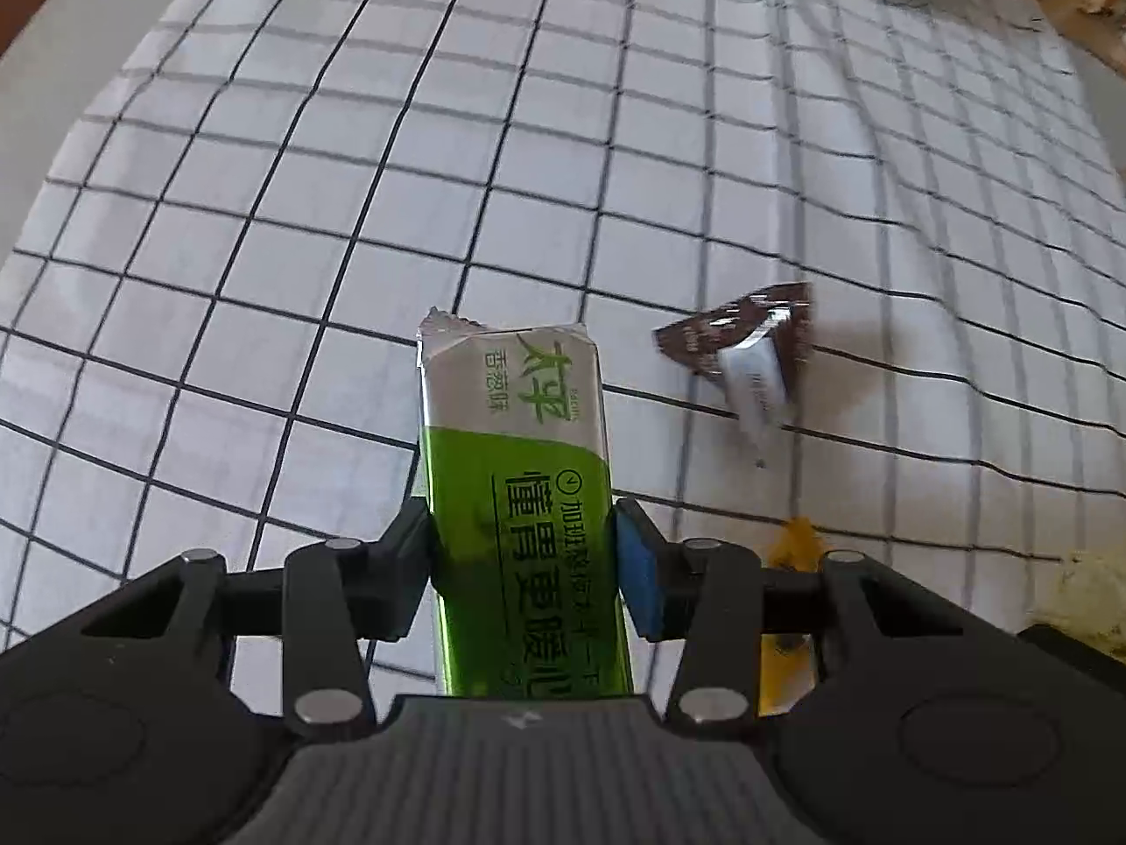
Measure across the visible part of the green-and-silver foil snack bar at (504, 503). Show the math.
Real size ~ 3.9 cm
Opposite edges: (430, 510), (611, 495)
Size in the image = sqrt((611 - 430)**2 + (510 - 495)**2) = 182 px
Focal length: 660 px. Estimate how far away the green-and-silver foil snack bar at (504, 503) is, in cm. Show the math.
Depth = focal length * real size / size in the image = 660 * 3.9 / 182 = 14.1 cm
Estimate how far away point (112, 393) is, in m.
0.22
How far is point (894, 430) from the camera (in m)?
0.24
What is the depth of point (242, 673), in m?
0.18
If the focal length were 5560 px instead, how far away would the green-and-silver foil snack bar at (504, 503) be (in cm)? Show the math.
Depth = focal length * real size / size in the image = 5560 * 3.9 / 182 = 119.1 cm
